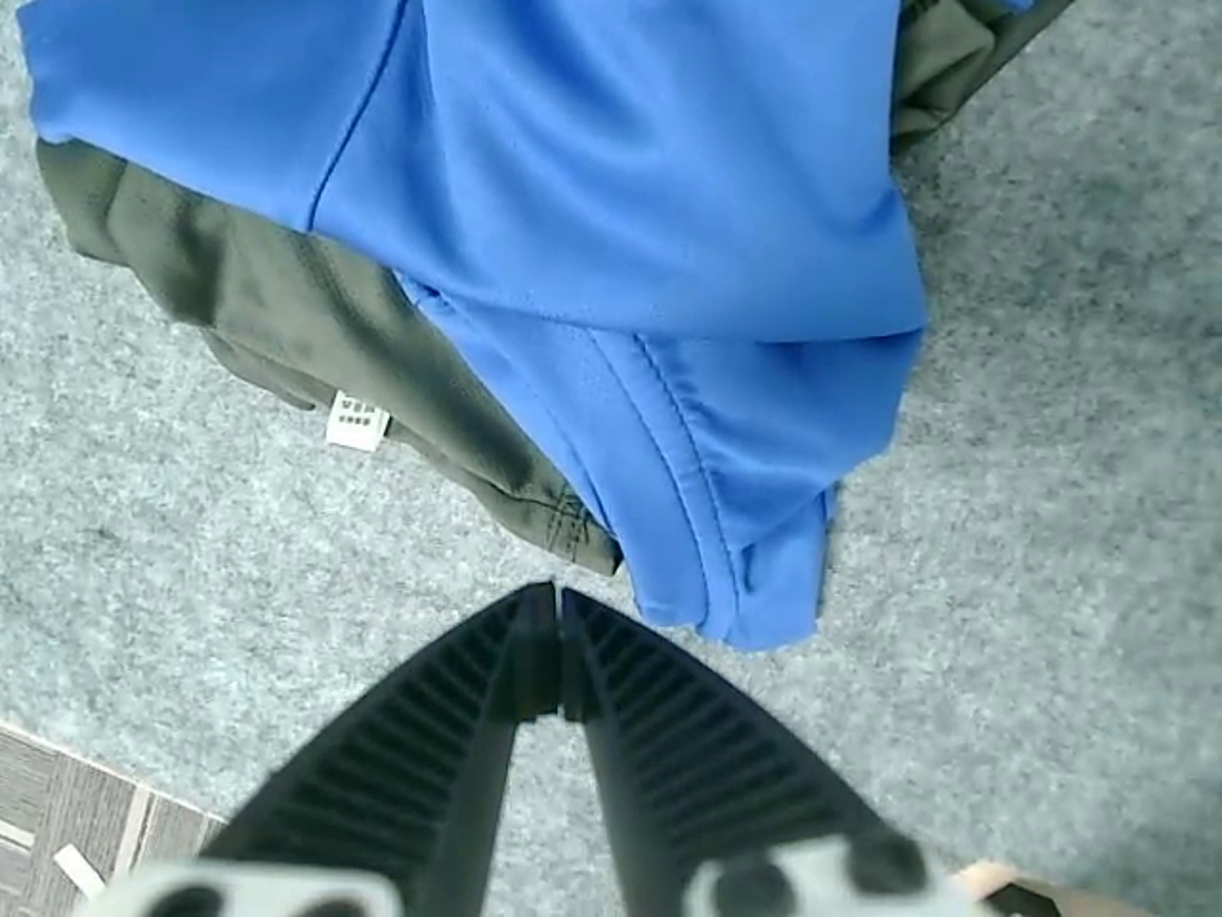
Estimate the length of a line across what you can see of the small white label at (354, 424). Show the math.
Physical size ≈ 1.6 cm
Endpoints: (328, 415), (384, 434)
Size in pixels = sqrt((384 - 328)^2 + (434 - 415)^2) = 59 px
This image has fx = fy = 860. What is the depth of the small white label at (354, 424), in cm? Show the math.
Depth = focal length * physical size / size in pixels = 860 * 1.6 / 59 = 23.3 cm
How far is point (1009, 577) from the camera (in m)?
0.227
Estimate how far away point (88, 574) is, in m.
0.264
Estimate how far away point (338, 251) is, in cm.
18.3
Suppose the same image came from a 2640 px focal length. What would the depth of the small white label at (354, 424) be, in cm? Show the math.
Depth = focal length * physical size / size in pixels = 2640 * 1.6 / 59 = 71.6 cm
